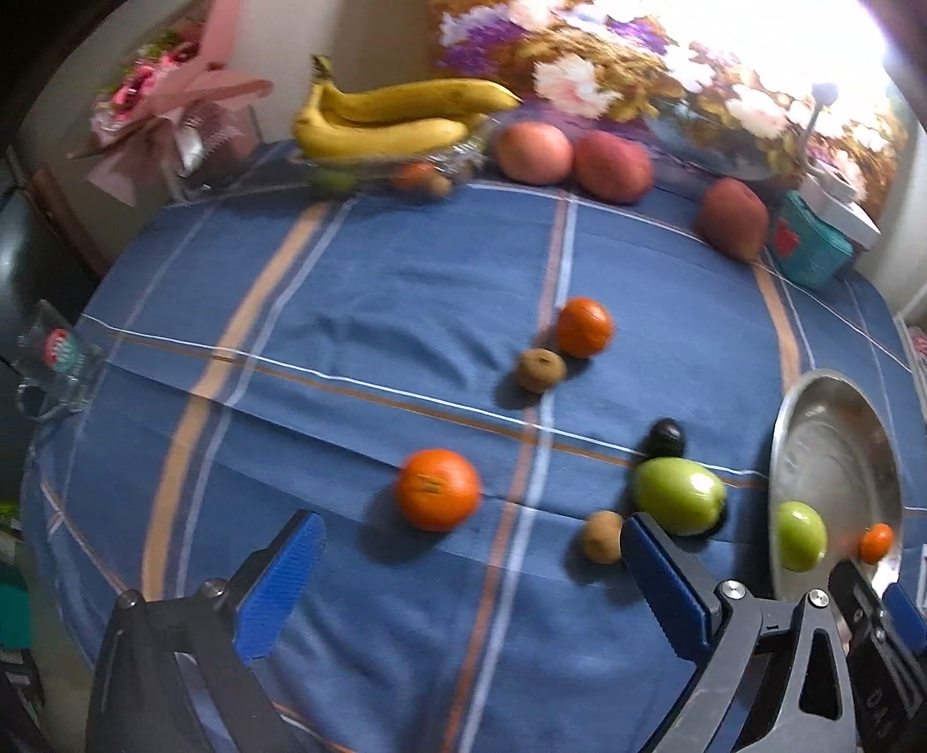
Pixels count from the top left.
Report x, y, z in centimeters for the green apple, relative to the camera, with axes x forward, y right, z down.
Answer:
(13.8, 9.5, 4.0)
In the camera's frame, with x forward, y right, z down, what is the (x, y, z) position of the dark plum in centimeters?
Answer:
(16.8, 10.5, 1.6)
